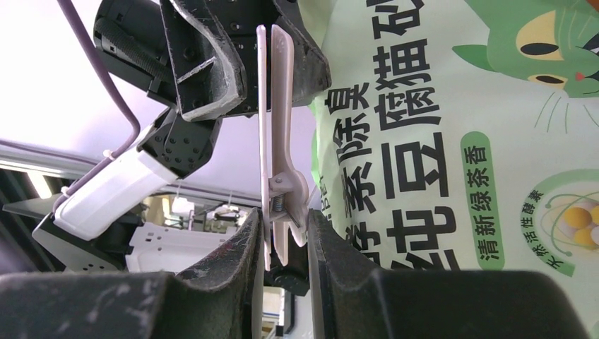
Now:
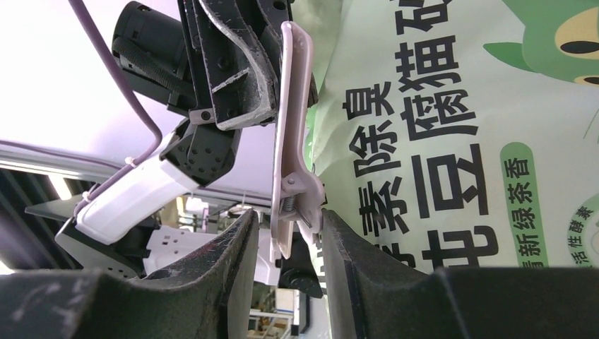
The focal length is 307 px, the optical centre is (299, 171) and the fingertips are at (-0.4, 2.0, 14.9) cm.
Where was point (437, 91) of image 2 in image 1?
[409, 89]
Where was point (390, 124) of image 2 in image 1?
[365, 116]
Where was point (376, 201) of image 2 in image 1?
[349, 185]
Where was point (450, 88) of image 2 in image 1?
[420, 86]
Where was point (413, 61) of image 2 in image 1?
[389, 64]
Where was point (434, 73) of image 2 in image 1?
[408, 74]
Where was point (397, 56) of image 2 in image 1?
[375, 59]
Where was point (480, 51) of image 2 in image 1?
[449, 53]
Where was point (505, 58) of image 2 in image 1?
[471, 59]
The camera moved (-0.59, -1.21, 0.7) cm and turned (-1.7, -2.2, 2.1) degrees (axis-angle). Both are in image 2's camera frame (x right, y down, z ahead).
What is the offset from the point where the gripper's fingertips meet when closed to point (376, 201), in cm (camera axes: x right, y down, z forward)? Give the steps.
In image 1: (349, 185)
Lens distortion: small
With the camera's turn undone = (349, 185) rotated by (1.7, 2.2, -2.1) degrees = (361, 174)
Parallax in y = 174 - 201 = -27 px
Pixels from centre = 174 - 171 = 3 px
Depth = (focal length × move down - pixels from centre × move ahead) / parallax = (307 × (-1.21) - 3 × 0.7) / (-27) = (-371.47 - 2.1) / (-27) = -373.57 / (-27) = 13.8 cm
Right of the camera = (x - centre x) × depth / focal length = (376 - 299) × 13.8 / 307 = 3.5 cm
Down from the camera = (y - centre y) × depth / focal length = (201 - 171) × 13.8 / 307 = 1.3 cm
From the fingertips = (right, down, depth) - fingertips = (3.5, 1.3, 13.8) - (-0.4, 2.0, 14.9) = (3.9, -0.7, -1.1) cm
Would closing now pinch that exact spot? maybe
